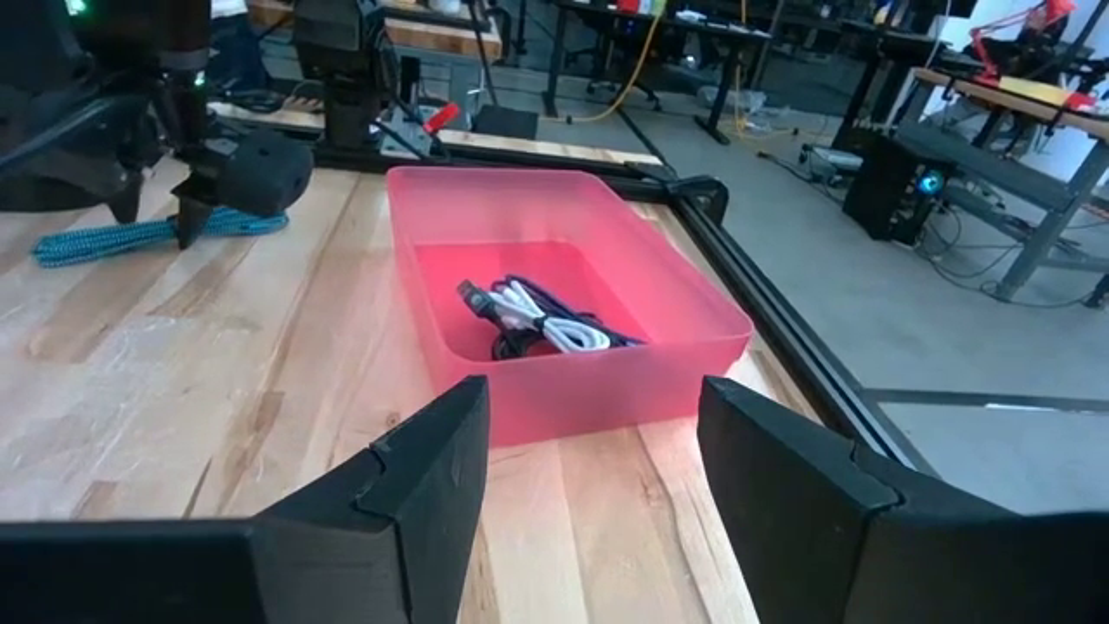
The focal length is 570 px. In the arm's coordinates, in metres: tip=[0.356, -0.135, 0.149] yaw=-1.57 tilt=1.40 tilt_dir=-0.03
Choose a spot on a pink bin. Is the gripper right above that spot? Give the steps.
Pink bin: pixel (532, 224)
Spot straight below the gripper: below the picture
Offset right in the picture ~ -0.011 m
Offset up in the picture ~ 0.409 m
Picture right, in the arm's axes = (cos(yaw), sin(yaw)) = (cos(-1.57), sin(-1.57)) = (0.001, -1.000)
Picture up, in the arm's axes = (-sin(yaw), cos(yaw)) = (1.000, 0.001)
Move = offset right * picture right + offset up * picture up = -0.011 * (0.001, -1.000) + 0.409 * (1.000, 0.001) = (0.409, 0.011) m
Goal = tip + move = (0.356, -0.135) + (0.409, 0.011) = (0.765, -0.124) m
Length of the move = sqrt(0.409**2 + 0.011**2) = 0.409 m
Lined up (within 0.02 m)? 0.409 >= 0.02, so no
